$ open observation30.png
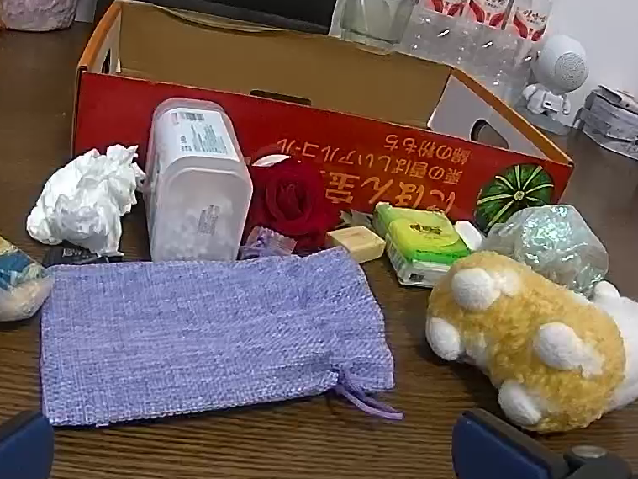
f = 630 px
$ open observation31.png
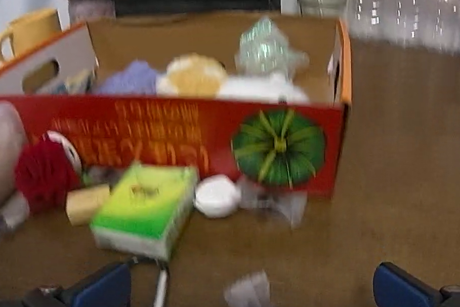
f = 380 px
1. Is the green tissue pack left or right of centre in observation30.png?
right
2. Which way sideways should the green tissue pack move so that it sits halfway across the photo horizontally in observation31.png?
right
